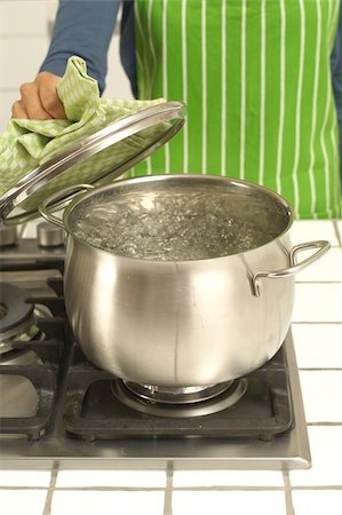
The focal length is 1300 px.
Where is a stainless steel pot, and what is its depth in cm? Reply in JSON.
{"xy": [182, 296], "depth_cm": 126.6}
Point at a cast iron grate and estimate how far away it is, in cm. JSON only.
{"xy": [135, 424], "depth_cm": 133.7}
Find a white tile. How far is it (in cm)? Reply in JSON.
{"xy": [111, 478], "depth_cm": 129.9}
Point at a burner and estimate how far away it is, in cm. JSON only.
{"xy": [179, 397], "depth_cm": 138.0}
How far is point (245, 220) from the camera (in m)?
1.497
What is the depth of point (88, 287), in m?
1.318
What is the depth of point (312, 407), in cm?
139.3
